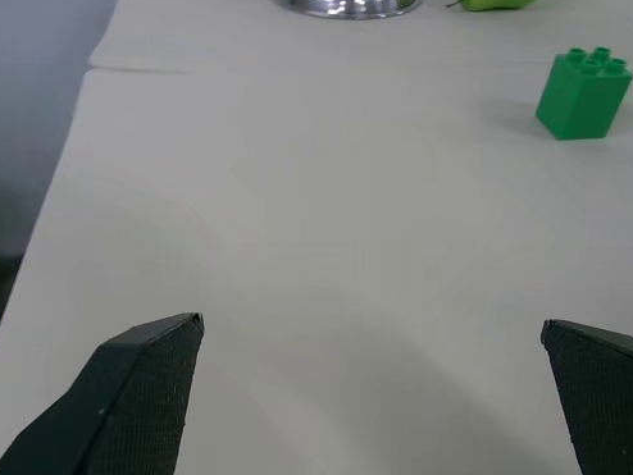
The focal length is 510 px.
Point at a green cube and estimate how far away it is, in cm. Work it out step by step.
Pixel: (583, 92)
Edge pixels: (562, 138), (603, 47)
Size in pixels = sqrt((603 - 562)^2 + (138 - 47)^2) = 100 px
Physical size: about 5.0 cm
Distance = focal length * physical size / size in pixels = 510 * 5.0 / 100 = 25.5 cm
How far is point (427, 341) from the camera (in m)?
0.17
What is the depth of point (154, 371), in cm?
7.6
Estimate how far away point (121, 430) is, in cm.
6.5
